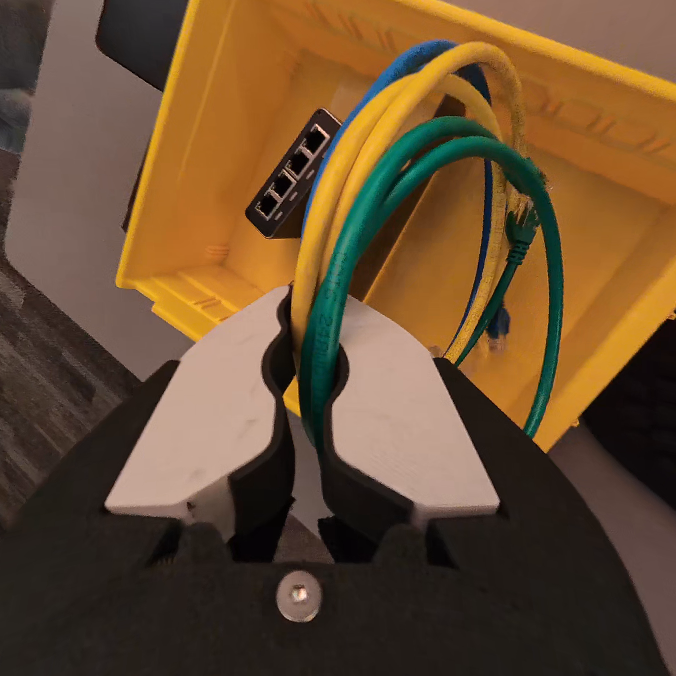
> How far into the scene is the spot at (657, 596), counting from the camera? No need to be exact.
It's about 30 centimetres away.
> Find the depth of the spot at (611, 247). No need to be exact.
25 centimetres.
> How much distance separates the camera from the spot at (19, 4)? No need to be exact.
Roughly 40 centimetres.
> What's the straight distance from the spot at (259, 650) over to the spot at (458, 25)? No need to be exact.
About 22 centimetres apart.
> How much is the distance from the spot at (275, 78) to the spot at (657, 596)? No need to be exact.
I'd say 45 centimetres.
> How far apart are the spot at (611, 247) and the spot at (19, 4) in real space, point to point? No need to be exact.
roughly 62 centimetres
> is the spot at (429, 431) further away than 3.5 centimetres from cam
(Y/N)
Y.
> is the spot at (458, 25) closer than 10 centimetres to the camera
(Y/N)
N.
